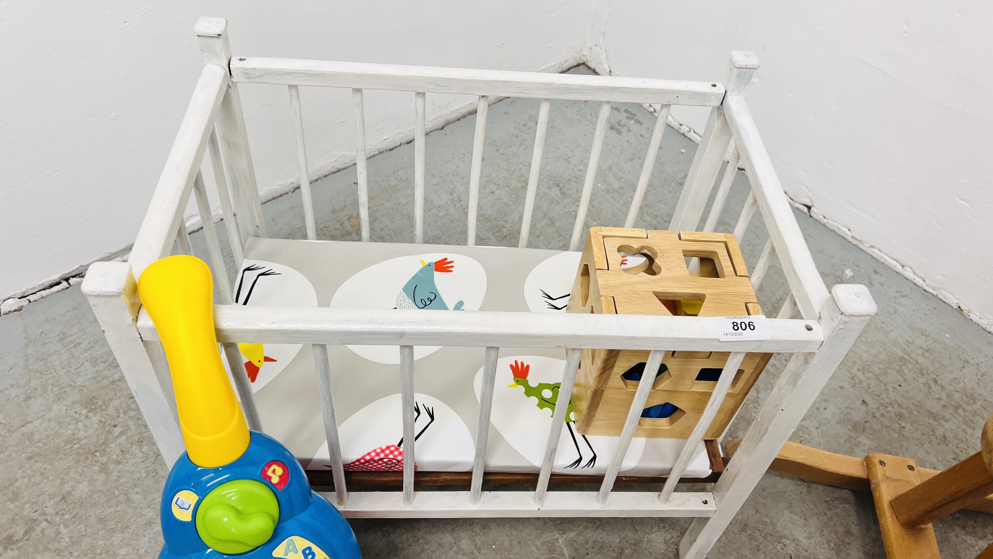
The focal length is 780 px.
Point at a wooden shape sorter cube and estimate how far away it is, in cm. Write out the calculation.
Location: (668, 294)
Endpoints: (650, 436), (670, 231)
Span in the image = sqrt((670 - 650)^2 + (436 - 231)^2) = 206 px
Actual span ≈ 18.7 cm
Depth = focal length * actual span / span in the image = 780 * 18.7 / 206 = 70.8 cm
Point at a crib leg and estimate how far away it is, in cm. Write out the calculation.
Location: (783, 414)
Endpoints: (687, 557), (864, 288)
Span in the image = sqrt((864 - 687)^2 + (557 - 288)^2) = 322 px
Actual span ≈ 26.3 cm
Depth = focal length * actual span / span in the image = 780 * 26.3 / 322 = 63.7 cm
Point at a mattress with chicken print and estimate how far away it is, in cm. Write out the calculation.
Location: (431, 365)
Endpoints: (236, 301), (701, 445)
Span in the image = sqrt((701 - 236)^2 + (445 - 301)^2) = 487 px
Actual span ≈ 47.8 cm
Depth = focal length * actual span / span in the image = 780 * 47.8 / 487 = 76.6 cm
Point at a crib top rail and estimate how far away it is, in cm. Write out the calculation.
Location: (494, 330)
Endpoints: (142, 320), (822, 335)
Span in the image = sqrt((822 - 142)^2 + (335 - 320)^2) = 680 px
Actual span ≈ 48.8 cm
Depth = focal length * actual span / span in the image = 780 * 48.8 / 680 = 56.0 cm
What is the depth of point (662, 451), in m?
0.743
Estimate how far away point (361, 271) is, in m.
0.846
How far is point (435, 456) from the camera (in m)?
0.706
